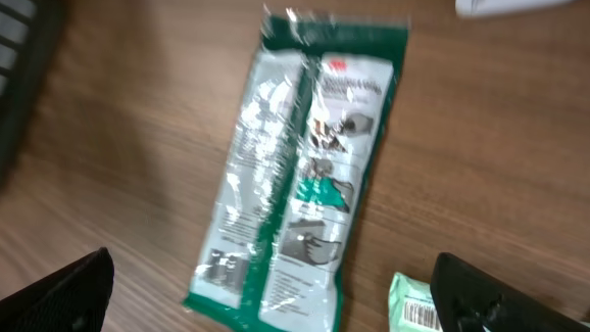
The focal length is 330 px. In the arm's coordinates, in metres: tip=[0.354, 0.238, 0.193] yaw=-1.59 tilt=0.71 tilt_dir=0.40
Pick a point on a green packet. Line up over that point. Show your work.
Green packet: pixel (265, 285)
Spot straight below the gripper: (348, 237)
Offset right in the image ~ -0.069 m
Offset up in the image ~ -0.040 m
Image right, in the arm's axes = (cos(yaw), sin(yaw)) = (cos(-1.59), sin(-1.59)) = (-0.019, -1.000)
Image up, in the arm's axes = (-sin(yaw), cos(yaw)) = (1.000, -0.019)
Move = offset right * image right + offset up * image up = -0.069 * (-0.019, -1.000) + (-0.040) * (1.000, -0.019) = (-0.039, 0.070) m
New position = tip + move = (0.354, 0.238) + (-0.039, 0.070) = (0.315, 0.308) m
Length of the move = sqrt((-0.039)**2 + 0.070**2) = 0.080 m
Lined up before the move (within 0.02 m)? 0.080 >= 0.02, so no
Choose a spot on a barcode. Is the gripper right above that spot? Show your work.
Barcode: pixel (420, 316)
Spot straight below the gripper: (348, 237)
Offset right in the image ~ 0.048 m
Offset up in the image ~ -0.052 m
Image right, in the arm's axes = (cos(yaw), sin(yaw)) = (cos(-1.59), sin(-1.59)) = (-0.019, -1.000)
Image up, in the arm's axes = (-sin(yaw), cos(yaw)) = (1.000, -0.019)
Move = offset right * image right + offset up * image up = 0.048 * (-0.019, -1.000) + (-0.052) * (1.000, -0.019) = (-0.053, -0.047) m
New position = tip + move = (0.354, 0.238) + (-0.053, -0.047) = (0.301, 0.191) m
Length of the move = sqrt((-0.053)**2 + (-0.047)**2) = 0.071 m
Lined up (within 0.02 m)? 0.071 >= 0.02, so no
